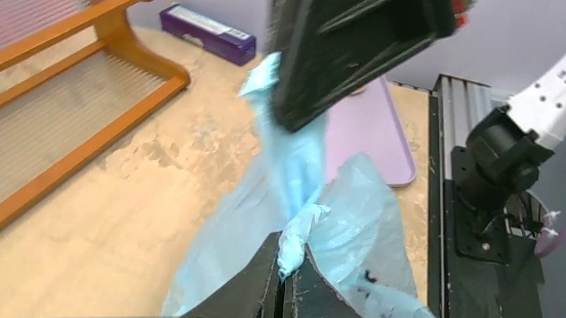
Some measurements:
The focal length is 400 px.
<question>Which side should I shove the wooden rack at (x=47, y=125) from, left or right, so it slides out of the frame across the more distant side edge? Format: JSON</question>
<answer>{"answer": "left"}</answer>
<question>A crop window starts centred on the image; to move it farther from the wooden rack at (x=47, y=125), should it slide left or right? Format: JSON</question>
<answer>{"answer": "right"}</answer>
